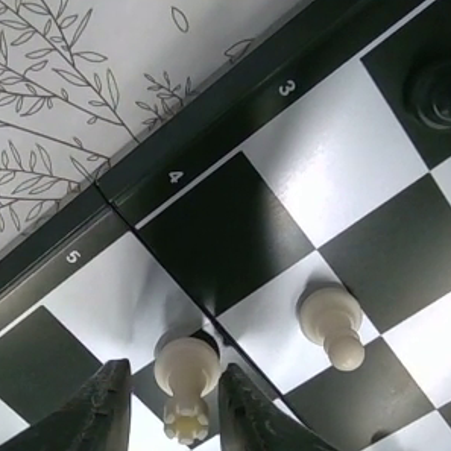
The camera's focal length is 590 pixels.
[request] 3 cm: is the small round-headed cream-white pawn at <331, 315> wider than that? (Y/N)
[reply] N
[request] what depth is the small round-headed cream-white pawn at <331, 315> at
[reply] 14.5 cm
[request] Can you measure the small round-headed cream-white pawn at <331, 315> to the board at <296, 178>?
[reply] 3.4 cm
[request] I'd like the distance from the camera to the board at <296, 178>.
[reply] 13.9 cm
